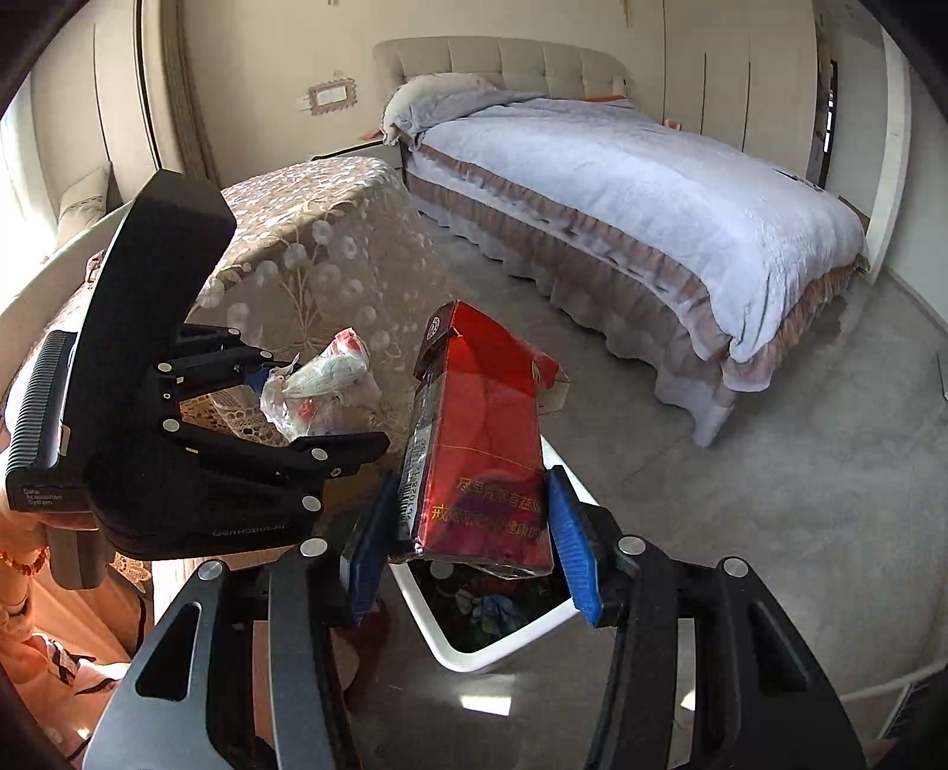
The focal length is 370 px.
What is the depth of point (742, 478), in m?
0.615
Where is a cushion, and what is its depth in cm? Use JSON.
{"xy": [442, 84], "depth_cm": 138.4}
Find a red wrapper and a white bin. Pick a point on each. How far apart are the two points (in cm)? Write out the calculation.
Red wrapper: pixel (472, 474), depth ≈ 9.9 cm
White bin: pixel (459, 661), depth ≈ 24.2 cm
Offset in the image plane ≈ 20.4 cm
Depth offset = 24.2 - 9.9 = 14.3 cm
Total distance = √(offset in the image plane² + depth offset²) = √(20.4² + 14.3²) = 24.9 cm
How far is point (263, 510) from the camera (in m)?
0.102
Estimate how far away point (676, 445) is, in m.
0.697
